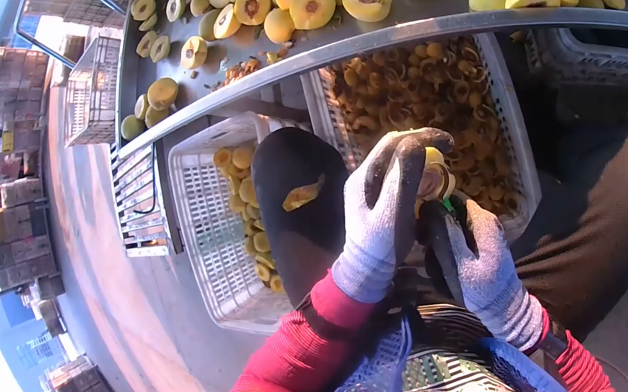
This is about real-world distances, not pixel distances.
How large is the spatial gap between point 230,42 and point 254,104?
307 millimetres

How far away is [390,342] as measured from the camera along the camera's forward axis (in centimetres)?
22.2

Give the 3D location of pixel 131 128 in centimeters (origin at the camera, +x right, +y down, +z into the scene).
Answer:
(-42.4, -14.9, 55.1)

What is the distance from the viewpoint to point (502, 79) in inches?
14.03

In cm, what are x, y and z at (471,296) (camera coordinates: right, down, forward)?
(12.0, 8.0, 19.2)

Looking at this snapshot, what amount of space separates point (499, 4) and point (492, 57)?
0.174m

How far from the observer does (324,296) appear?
25.0 cm

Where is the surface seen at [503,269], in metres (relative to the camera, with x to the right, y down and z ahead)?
(0.147, 0.059, 0.186)

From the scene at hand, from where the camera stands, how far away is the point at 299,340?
0.259 m

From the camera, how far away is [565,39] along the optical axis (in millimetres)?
292

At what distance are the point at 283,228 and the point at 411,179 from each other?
0.263 metres

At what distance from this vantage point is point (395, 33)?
265 millimetres

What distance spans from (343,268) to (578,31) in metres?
0.509

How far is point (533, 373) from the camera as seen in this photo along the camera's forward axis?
135 millimetres

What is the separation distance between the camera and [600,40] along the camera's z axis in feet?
0.781

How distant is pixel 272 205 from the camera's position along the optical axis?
0.423 m

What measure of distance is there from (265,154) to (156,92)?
0.271 m

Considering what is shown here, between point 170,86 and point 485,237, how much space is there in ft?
1.861
